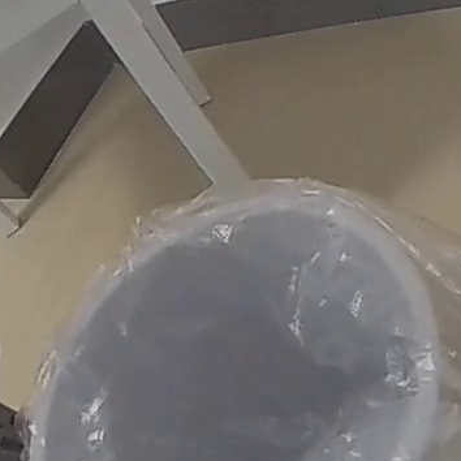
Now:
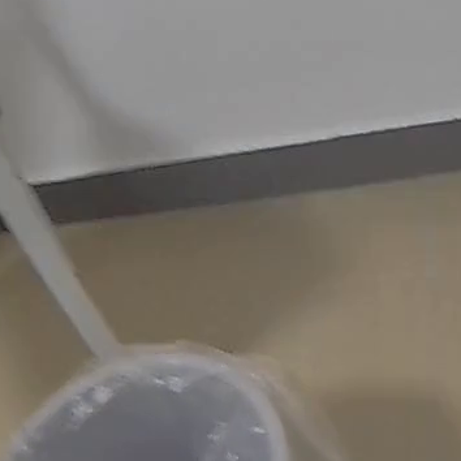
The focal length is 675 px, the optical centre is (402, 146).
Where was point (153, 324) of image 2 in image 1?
[287, 158]
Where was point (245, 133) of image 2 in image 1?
out of view
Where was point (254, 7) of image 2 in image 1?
out of view
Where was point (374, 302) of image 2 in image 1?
out of view
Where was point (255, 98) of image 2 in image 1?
out of view
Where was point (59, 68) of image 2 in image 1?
out of view
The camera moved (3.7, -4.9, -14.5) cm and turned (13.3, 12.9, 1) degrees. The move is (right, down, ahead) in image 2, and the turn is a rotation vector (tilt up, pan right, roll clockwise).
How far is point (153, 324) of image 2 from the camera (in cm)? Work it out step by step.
Same point in image 1: (287, 158)
Lens distortion: too large to triangulate
Depth ~ 85.1 cm
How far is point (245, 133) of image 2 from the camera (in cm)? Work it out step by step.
Same point in image 1: out of view, so can't triangulate
Depth ~ 97.5 cm
